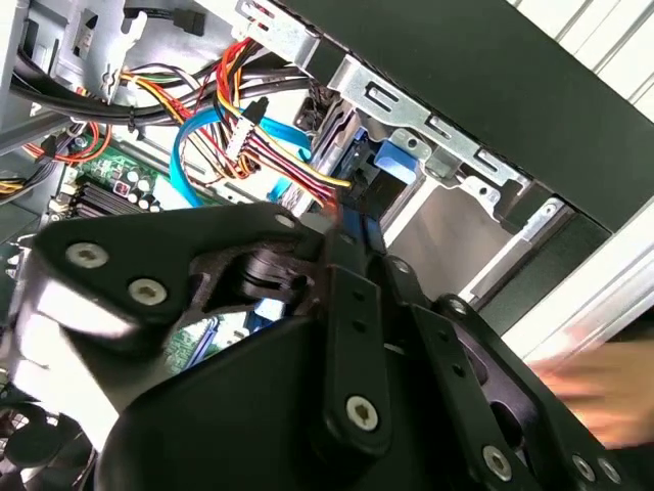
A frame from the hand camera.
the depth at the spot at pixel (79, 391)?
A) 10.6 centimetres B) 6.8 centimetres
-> B) 6.8 centimetres
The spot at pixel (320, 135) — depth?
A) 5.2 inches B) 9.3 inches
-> B) 9.3 inches
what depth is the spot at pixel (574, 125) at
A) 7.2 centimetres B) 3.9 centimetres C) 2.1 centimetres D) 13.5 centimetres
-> D) 13.5 centimetres
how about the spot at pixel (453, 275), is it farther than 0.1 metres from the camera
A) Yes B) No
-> A) Yes
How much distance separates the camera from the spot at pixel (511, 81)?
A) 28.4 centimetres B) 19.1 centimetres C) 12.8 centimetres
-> C) 12.8 centimetres
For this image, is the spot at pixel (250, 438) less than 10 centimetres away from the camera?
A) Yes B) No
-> A) Yes
